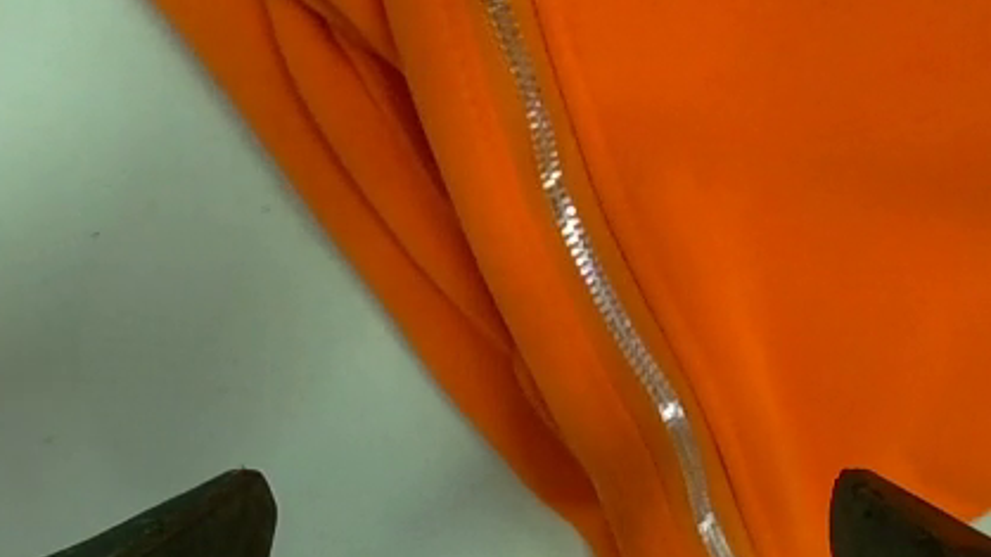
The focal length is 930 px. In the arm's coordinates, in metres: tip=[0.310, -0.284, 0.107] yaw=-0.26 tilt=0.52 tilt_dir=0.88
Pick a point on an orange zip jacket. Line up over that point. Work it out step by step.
Orange zip jacket: at (759, 148)
Spot straight below the gripper: (474, 314)
Offset right in the image ≈ 0.070 m
Offset up in the image ≈ 0.038 m
Image right, in the arm's axes = (cos(yaw), sin(yaw)) = (cos(-0.26), sin(-0.26)) = (0.966, -0.257)
Image up, in the arm's axes = (-sin(yaw), cos(yaw)) = (0.257, 0.966)
Move = offset right · image right + offset up · image up = 0.070 · (0.966, -0.257) + 0.038 · (0.257, 0.966) = (0.077, 0.019) m
Target = tip + move = (0.310, -0.284) + (0.077, 0.019) = (0.387, -0.265) m
Distance to move = √(0.077² + 0.019²) = 0.079 m
Lined up before the move (within 0.02 m)? 0.079 ≥ 0.02, so no
